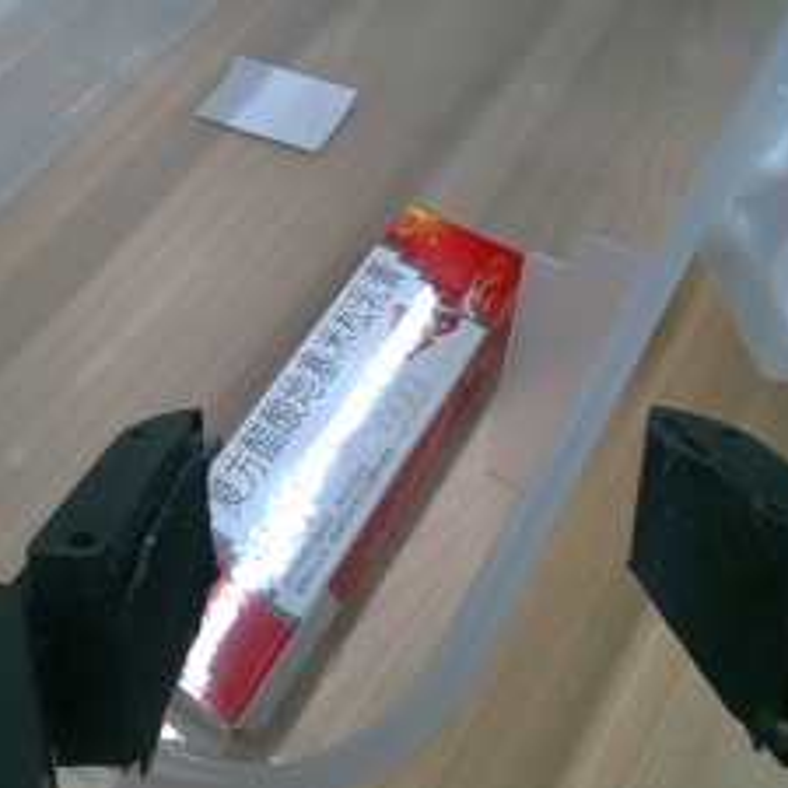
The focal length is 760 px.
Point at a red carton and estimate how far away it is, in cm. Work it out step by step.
Location: (320, 464)
Edges: (183, 687), (466, 232)
Size in the image = √((466 - 183)² + (687 - 232)²) = 536 px
Real size ≈ 14.0 cm
Depth = focal length × real size / size in the image = 760 × 14.0 / 536 = 19.9 cm
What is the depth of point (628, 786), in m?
0.174
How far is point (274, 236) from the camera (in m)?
0.255
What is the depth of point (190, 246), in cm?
25.5
